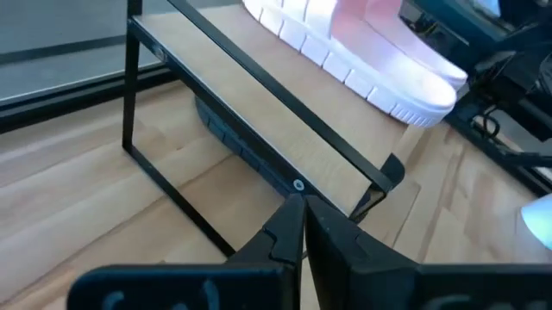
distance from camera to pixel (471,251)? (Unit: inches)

16.4

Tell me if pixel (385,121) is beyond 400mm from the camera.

no

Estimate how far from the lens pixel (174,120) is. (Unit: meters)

0.358

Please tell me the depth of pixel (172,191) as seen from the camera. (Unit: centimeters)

29.8

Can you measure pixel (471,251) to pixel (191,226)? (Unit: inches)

16.1

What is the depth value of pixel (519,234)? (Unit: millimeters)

494

